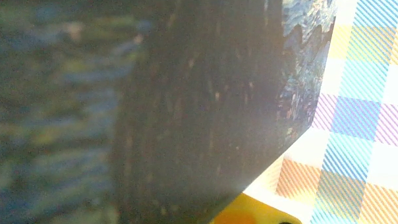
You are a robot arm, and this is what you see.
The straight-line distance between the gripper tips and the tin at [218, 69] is 2 in.
